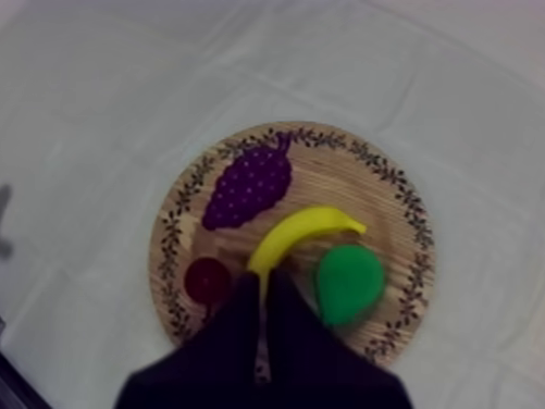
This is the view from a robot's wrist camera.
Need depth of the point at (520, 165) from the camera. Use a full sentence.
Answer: Measured from the camera, the point at (520, 165) is 46.3 centimeters away.
